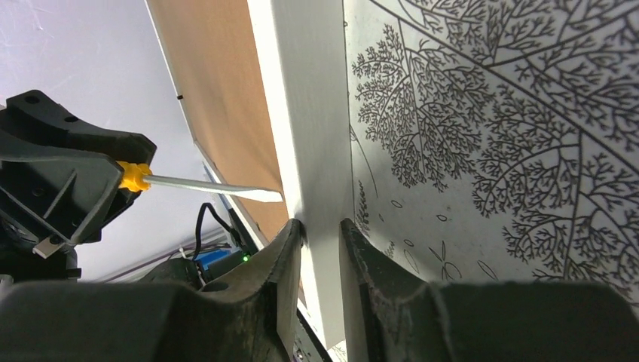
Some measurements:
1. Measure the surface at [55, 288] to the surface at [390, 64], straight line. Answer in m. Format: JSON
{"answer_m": 0.091}
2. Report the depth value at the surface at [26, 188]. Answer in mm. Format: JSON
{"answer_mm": 205}
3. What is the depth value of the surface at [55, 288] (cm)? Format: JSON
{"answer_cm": 3.3}
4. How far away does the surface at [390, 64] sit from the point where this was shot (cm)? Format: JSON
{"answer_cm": 9.6}
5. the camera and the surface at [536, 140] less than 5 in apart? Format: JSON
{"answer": true}
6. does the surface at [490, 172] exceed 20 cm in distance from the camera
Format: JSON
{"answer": false}
